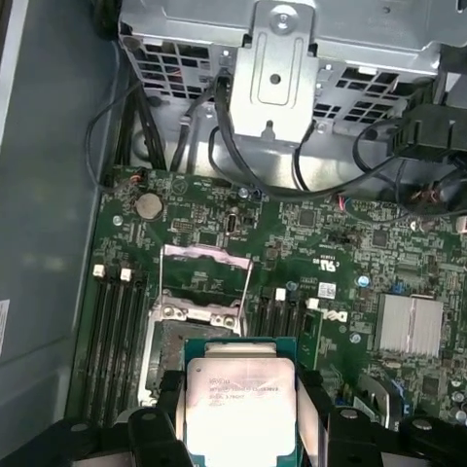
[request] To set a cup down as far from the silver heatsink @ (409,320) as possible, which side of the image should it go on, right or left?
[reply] left
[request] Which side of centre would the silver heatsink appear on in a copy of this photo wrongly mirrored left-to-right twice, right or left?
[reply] right
